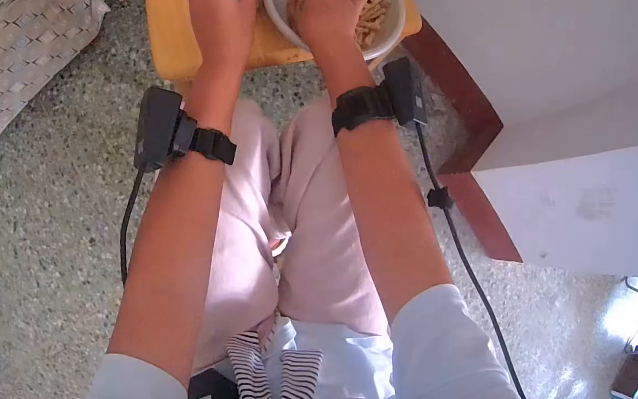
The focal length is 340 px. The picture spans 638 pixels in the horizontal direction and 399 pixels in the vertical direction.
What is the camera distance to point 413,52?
0.97 meters

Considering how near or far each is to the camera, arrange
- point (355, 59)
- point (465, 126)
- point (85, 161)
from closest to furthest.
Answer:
point (355, 59) → point (85, 161) → point (465, 126)

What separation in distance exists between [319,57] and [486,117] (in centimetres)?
74.3

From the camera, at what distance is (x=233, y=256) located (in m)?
0.37

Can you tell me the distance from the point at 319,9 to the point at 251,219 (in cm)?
25.5

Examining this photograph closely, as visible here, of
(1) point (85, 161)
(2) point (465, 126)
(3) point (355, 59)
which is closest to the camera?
(3) point (355, 59)

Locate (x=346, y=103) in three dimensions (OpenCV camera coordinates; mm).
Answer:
(29, -94, 327)

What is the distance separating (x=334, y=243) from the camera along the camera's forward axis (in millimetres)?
402

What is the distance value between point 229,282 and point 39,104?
0.87 m

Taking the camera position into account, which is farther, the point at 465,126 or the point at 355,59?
the point at 465,126

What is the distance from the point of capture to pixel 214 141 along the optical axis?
292 millimetres

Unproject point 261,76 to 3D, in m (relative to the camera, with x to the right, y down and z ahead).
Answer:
(-0.152, -0.333, 0.867)

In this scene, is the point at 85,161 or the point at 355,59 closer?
the point at 355,59

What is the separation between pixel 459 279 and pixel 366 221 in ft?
2.71

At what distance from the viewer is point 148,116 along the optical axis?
0.25m

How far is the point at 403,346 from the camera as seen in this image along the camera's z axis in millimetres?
248

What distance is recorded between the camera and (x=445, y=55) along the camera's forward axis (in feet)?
2.92

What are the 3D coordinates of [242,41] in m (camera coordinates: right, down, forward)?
(-0.074, -0.159, 0.309)

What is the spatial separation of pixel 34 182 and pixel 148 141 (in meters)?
0.82

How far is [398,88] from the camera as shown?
0.31m

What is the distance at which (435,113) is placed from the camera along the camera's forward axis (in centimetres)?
99.8

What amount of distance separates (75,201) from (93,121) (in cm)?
23.4
